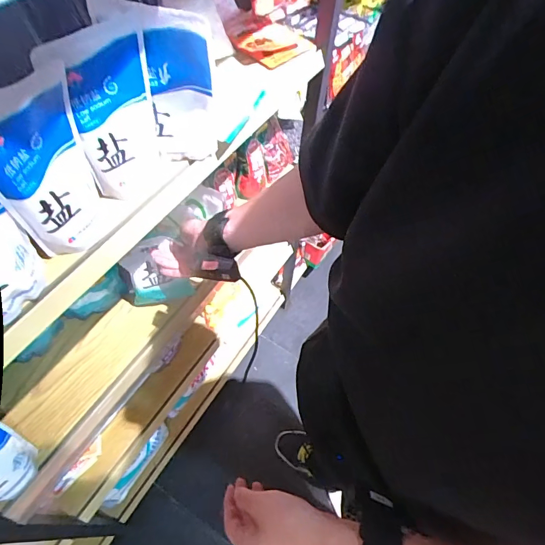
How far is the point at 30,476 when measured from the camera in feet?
1.93

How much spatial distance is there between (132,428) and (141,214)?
0.62 m

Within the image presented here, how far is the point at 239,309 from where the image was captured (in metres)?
1.31

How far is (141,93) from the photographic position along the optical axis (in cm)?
45.5

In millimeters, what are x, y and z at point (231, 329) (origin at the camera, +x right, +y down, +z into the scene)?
(-135, 190, 1320)

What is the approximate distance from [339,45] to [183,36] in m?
0.66

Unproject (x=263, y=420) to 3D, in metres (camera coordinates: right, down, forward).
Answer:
(-0.031, 0.520, 1.400)

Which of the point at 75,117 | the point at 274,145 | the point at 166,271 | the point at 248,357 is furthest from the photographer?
the point at 248,357

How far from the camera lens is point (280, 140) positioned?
3.020 feet

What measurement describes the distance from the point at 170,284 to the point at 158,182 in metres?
0.24

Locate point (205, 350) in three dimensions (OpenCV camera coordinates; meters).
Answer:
(-0.174, 0.204, 1.037)

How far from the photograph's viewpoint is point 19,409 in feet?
2.13

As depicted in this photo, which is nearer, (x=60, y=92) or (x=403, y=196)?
(x=403, y=196)

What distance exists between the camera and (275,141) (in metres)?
0.91

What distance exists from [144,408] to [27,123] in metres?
0.76

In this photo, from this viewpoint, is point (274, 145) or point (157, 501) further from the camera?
point (157, 501)

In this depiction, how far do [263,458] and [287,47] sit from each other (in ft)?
4.03

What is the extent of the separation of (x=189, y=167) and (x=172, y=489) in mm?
1065

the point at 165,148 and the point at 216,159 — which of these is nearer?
the point at 165,148

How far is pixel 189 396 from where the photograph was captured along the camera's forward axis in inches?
48.20

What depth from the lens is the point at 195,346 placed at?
3.350 ft

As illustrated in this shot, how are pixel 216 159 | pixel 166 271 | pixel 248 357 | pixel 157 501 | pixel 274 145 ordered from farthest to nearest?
pixel 248 357
pixel 157 501
pixel 274 145
pixel 166 271
pixel 216 159

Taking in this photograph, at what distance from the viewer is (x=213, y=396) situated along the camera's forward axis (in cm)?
131.0
